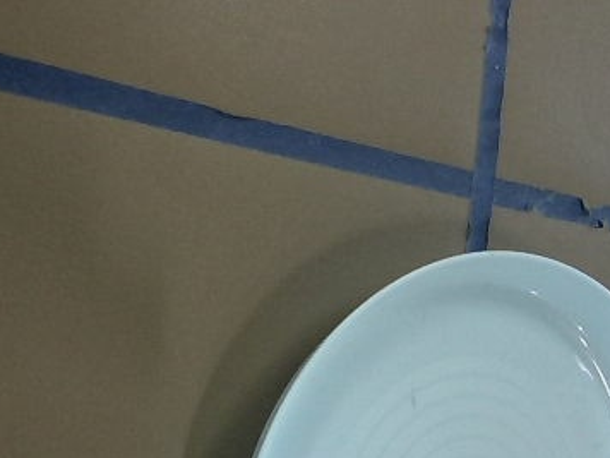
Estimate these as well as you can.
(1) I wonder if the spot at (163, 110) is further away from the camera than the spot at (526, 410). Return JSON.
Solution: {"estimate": false}
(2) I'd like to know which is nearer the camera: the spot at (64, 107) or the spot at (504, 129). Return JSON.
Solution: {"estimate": "spot at (64, 107)"}
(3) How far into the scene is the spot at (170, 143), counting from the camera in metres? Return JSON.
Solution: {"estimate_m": 0.230}
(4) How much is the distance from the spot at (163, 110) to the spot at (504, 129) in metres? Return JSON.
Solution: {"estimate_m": 0.126}
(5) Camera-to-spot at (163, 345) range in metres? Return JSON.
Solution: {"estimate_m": 0.227}
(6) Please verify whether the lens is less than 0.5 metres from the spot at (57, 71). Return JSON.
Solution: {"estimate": true}
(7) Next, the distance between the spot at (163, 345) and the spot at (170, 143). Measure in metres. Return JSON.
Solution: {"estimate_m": 0.058}
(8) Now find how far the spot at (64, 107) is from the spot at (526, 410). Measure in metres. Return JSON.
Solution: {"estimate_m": 0.185}
